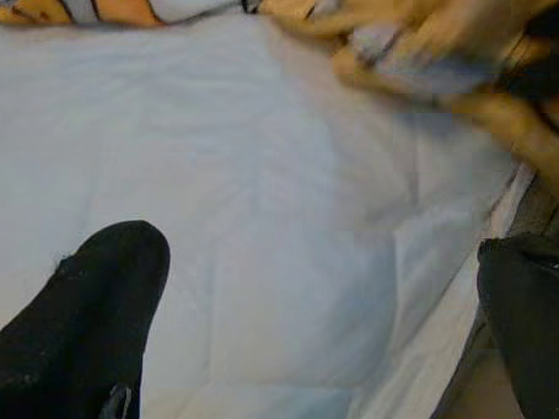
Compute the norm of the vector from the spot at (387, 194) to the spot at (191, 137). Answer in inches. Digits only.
6.2
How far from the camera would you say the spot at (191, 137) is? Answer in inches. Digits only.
15.3
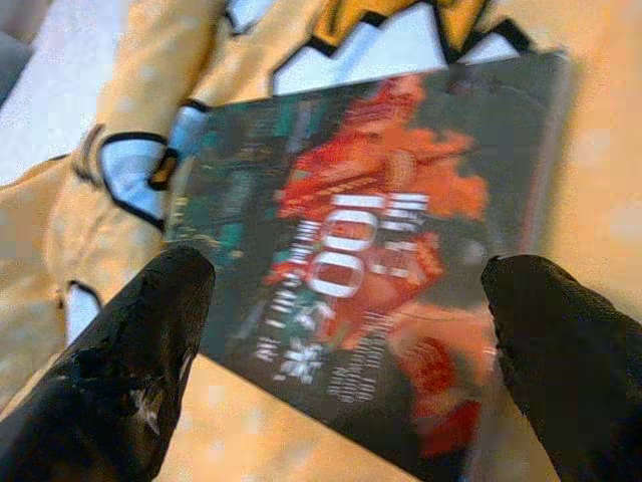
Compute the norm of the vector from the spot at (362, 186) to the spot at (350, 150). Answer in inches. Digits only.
0.8
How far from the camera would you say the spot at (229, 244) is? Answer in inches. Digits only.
8.1
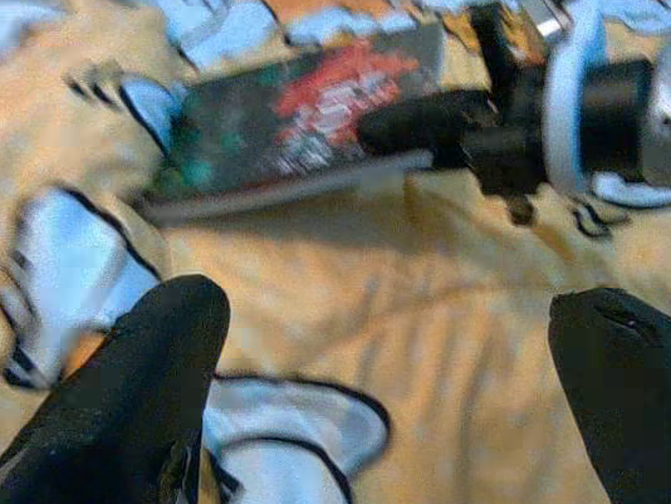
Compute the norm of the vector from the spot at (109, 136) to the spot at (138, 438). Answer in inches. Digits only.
11.9
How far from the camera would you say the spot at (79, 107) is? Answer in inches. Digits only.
13.2
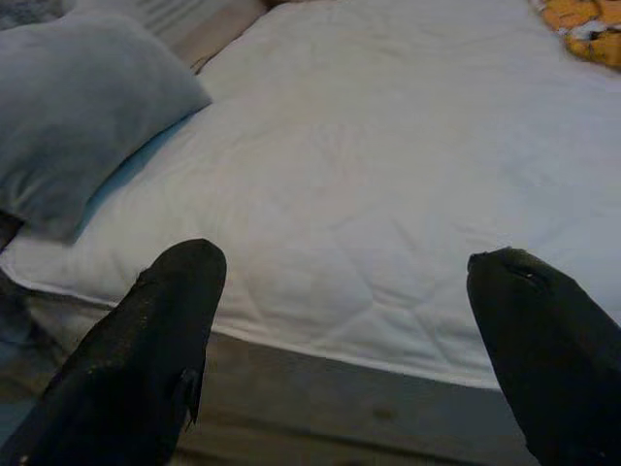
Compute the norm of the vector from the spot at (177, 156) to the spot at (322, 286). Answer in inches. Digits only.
13.4
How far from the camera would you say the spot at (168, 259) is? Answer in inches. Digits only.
3.5
